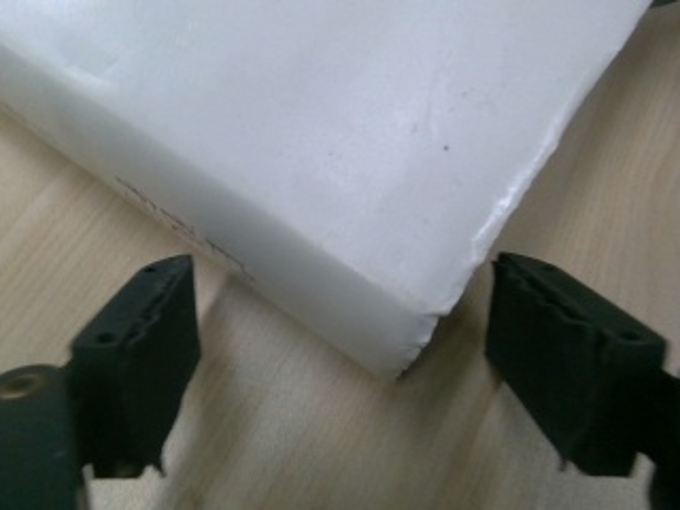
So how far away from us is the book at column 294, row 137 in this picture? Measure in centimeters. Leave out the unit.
7.8
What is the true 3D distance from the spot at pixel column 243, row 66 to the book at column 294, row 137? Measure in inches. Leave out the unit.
0.7
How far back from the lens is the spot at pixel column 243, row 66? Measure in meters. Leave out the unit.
0.083
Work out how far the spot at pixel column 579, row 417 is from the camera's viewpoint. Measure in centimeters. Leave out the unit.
7.2
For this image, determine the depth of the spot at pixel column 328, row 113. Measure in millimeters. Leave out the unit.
90
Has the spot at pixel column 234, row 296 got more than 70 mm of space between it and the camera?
Yes
